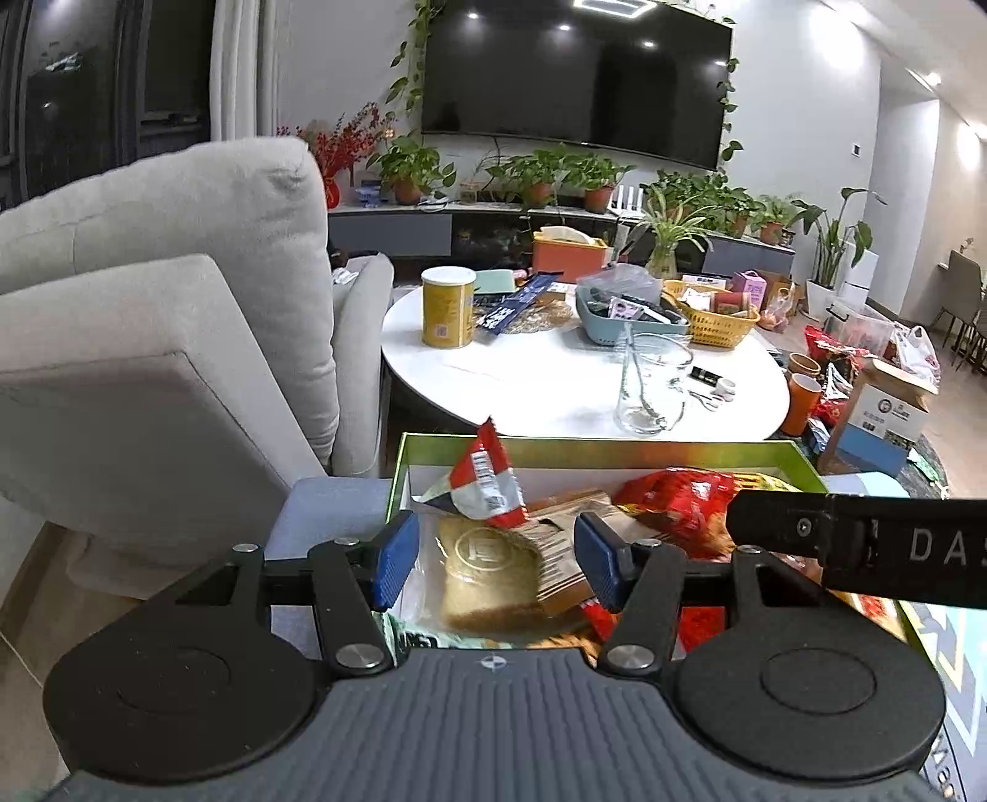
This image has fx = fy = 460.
1. How wide do my fingers need to spread to hold the yellow can near (447, 288)?
around 7.7 cm
2. Please compare the wicker basket near (710, 329) and the yellow can near (447, 288) and say which is nearer to the camera.
the yellow can
3. Tell me the distance between the wicker basket near (710, 329) and the yellow can near (447, 288).
around 49.0 cm
